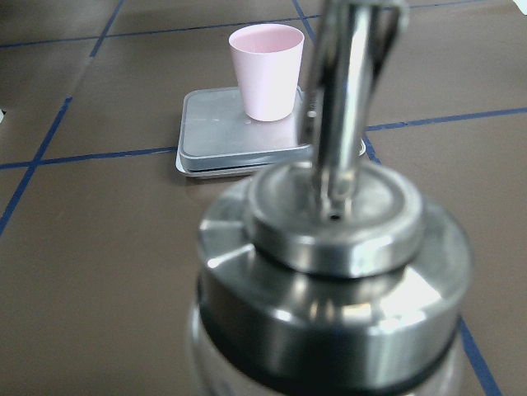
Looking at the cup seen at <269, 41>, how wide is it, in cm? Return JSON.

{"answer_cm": 6.4}

